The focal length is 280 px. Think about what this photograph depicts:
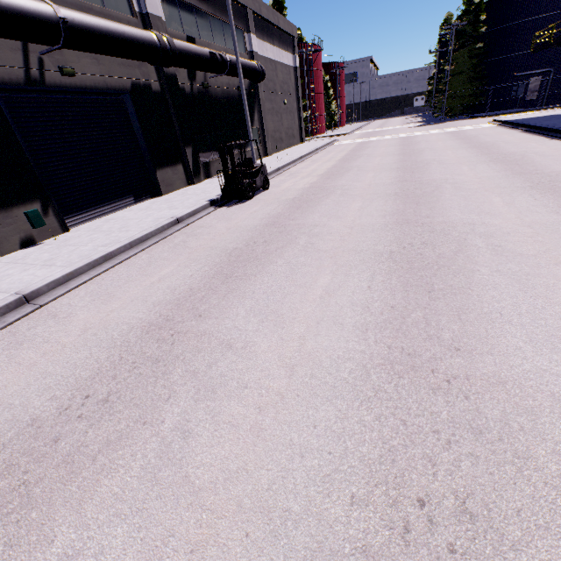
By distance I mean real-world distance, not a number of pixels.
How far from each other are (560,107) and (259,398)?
46980mm

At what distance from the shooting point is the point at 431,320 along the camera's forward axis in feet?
12.7

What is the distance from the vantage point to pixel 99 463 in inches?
108

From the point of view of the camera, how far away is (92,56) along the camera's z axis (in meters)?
10.6

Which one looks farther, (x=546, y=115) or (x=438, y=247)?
(x=546, y=115)

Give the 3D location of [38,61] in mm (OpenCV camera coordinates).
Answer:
(-7844, -7078, 9078)

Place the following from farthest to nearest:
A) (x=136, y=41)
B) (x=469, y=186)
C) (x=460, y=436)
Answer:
1. (x=136, y=41)
2. (x=469, y=186)
3. (x=460, y=436)

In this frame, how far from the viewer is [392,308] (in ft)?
13.9

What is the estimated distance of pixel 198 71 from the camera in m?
16.1

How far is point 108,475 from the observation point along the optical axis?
2625 millimetres

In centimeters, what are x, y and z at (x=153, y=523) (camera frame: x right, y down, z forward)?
(-101, 194, 224)

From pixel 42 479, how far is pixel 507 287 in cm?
624

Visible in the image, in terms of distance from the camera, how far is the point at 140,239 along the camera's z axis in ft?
27.7

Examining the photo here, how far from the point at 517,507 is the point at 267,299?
147 inches

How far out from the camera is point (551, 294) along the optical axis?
402cm

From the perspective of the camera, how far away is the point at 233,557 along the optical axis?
2.00 metres

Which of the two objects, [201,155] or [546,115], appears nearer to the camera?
[201,155]

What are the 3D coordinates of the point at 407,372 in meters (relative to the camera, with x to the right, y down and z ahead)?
(1.43, 1.05, 3.18)

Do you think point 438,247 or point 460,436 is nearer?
point 460,436

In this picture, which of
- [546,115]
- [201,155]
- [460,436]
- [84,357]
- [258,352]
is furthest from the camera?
[546,115]

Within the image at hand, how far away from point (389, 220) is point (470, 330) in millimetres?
4538

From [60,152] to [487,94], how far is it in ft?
162

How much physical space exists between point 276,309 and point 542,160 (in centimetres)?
1329
